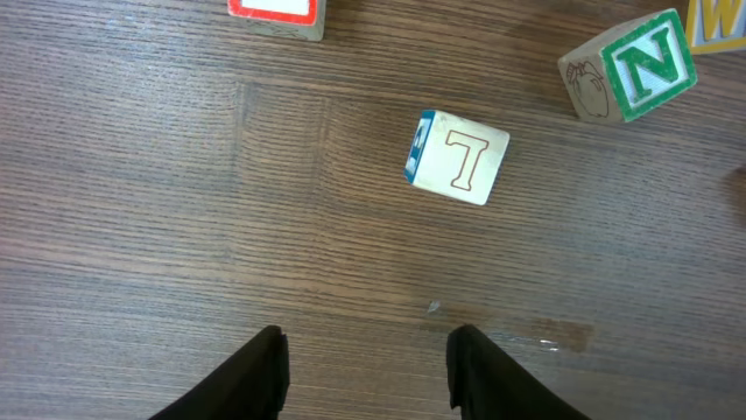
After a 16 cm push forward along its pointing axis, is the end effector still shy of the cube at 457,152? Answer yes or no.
No
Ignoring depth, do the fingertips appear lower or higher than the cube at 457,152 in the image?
In the image, the fingertips appear lower than the cube at 457,152.
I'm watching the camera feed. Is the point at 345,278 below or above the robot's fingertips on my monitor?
In the frame, the point at 345,278 is above the robot's fingertips.
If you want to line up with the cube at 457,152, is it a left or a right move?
Looks like right.
